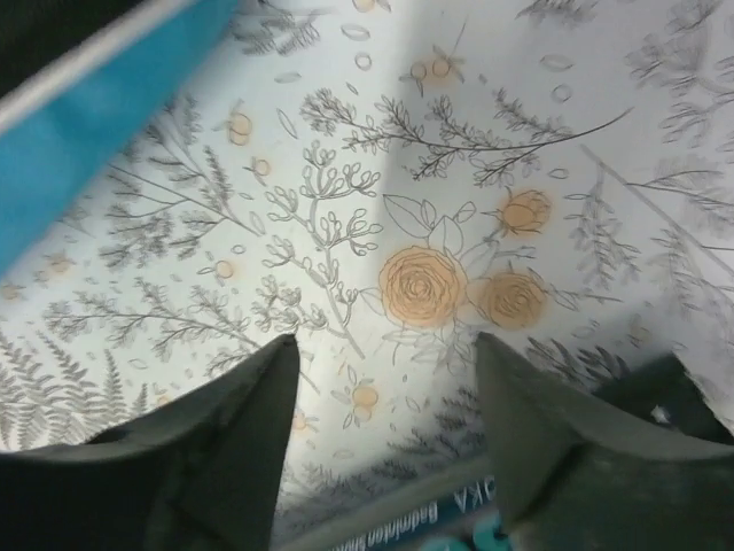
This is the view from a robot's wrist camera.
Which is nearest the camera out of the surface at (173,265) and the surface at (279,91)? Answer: The surface at (279,91)
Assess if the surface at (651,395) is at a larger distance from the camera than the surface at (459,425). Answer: No
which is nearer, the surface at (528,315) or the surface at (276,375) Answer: The surface at (276,375)
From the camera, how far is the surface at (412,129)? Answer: Approx. 20cm
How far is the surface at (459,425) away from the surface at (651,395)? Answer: Approx. 10cm
